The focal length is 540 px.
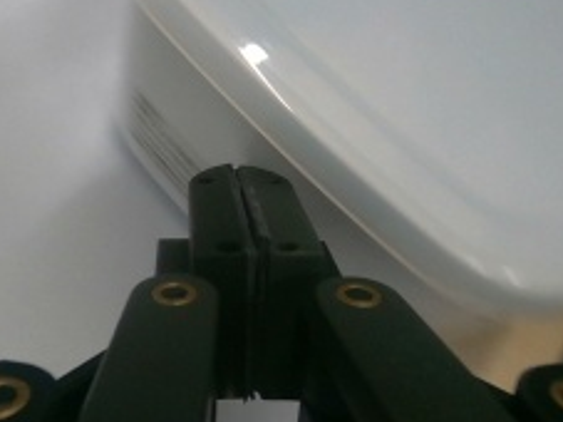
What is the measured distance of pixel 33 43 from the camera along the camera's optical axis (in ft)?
0.499

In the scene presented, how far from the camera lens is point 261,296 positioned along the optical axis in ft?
0.281

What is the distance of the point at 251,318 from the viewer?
0.280 feet

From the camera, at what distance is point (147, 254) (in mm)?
136

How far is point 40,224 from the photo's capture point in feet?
0.420

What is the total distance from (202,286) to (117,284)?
6.0 centimetres

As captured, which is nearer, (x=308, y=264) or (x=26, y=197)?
(x=308, y=264)

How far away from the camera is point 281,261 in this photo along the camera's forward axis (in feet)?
0.276

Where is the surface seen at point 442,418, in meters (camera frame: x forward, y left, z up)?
(0.057, -0.016, -0.021)

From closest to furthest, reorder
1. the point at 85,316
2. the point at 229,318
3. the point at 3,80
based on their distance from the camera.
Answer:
1. the point at 229,318
2. the point at 85,316
3. the point at 3,80

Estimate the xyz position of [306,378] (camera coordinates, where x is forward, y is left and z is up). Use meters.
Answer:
(0.082, -0.004, -0.025)

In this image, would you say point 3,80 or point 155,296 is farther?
point 3,80

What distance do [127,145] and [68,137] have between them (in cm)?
1.6

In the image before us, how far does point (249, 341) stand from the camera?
3.36 inches

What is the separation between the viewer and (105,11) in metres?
0.168

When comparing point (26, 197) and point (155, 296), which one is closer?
point (155, 296)

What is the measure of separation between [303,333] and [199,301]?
1.8 centimetres

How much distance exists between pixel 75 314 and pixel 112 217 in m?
0.028

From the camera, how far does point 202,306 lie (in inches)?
2.85

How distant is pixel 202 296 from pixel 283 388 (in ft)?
0.078

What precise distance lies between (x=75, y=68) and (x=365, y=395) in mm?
132

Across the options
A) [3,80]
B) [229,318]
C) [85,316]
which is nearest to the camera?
[229,318]

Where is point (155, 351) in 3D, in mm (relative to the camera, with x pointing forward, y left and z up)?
(63, 15, -17)
